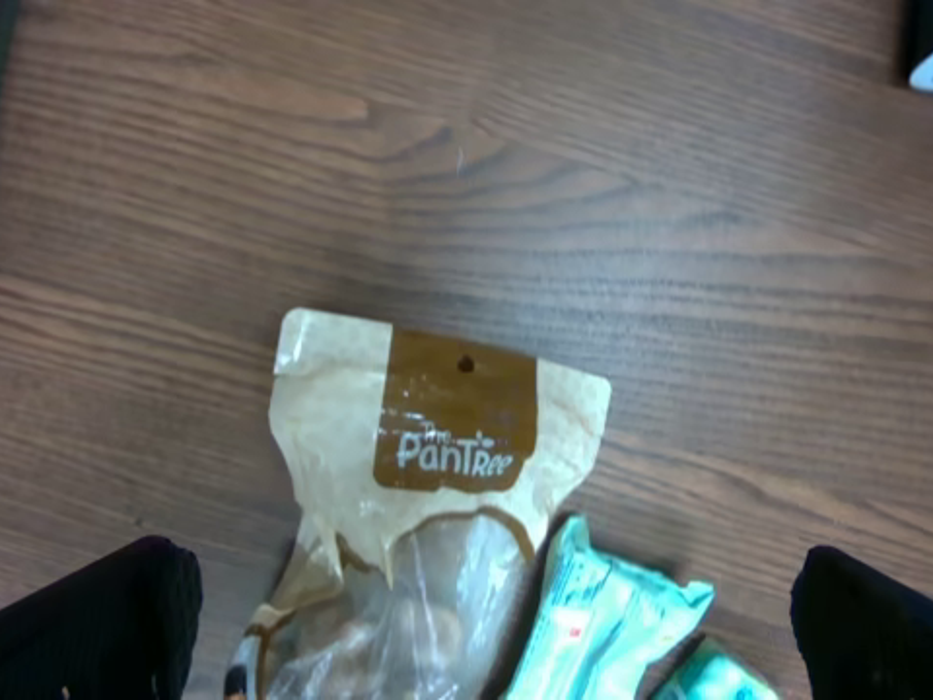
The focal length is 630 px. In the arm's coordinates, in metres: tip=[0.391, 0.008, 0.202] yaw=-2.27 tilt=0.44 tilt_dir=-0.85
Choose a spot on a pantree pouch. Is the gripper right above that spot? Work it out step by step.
Pantree pouch: pixel (438, 430)
Where the gripper would land: (457, 428)
Gap right in the picture: about -0.008 m
Gap up in the picture: about -0.001 m
Picture right, in the arm's axes = (cos(yaw), sin(yaw)) = (cos(-2.27), sin(-2.27)) = (-0.644, -0.765)
Picture up, in the arm's axes = (-sin(yaw), cos(yaw)) = (0.765, -0.644)
Move = gap right * picture right + gap up * picture up = -0.008 * (-0.644, -0.765) + (-0.001) * (0.765, -0.644) = (0.004, 0.007) m
New position = tip + move = (0.391, 0.008) + (0.004, 0.007) = (0.395, 0.015) m
Distance to move = sqrt(0.004^2 + 0.007^2) = 0.008 m
Lined up (within 0.02 m)? 0.008 < 0.02, so yes
